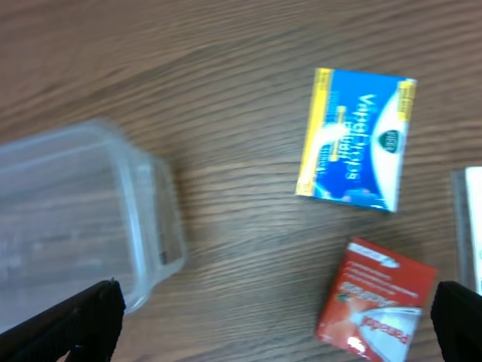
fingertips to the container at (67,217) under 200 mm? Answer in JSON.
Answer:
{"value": false}
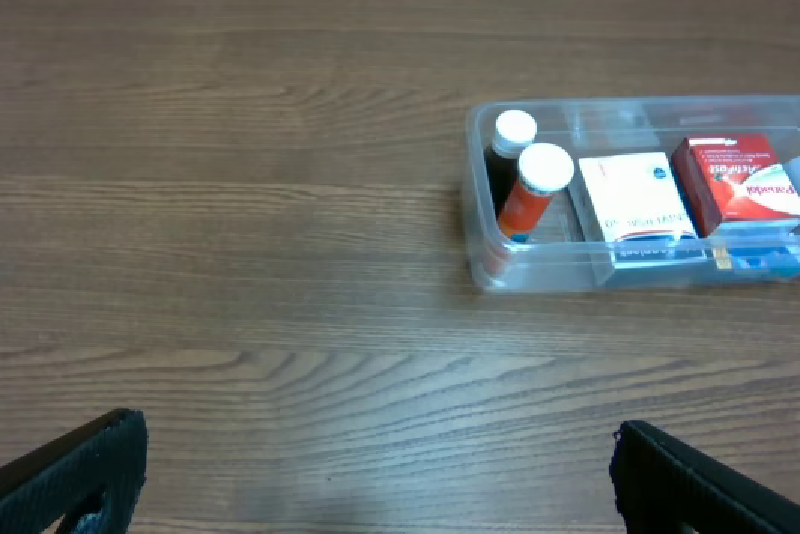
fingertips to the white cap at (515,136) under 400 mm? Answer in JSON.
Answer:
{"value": true}
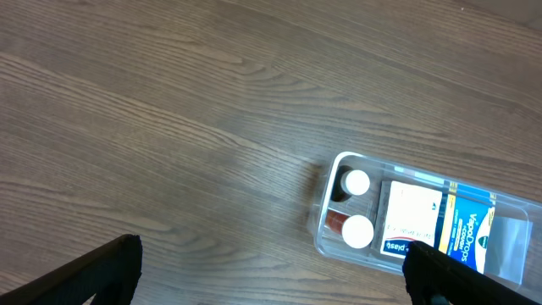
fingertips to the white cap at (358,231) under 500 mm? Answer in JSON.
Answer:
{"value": true}
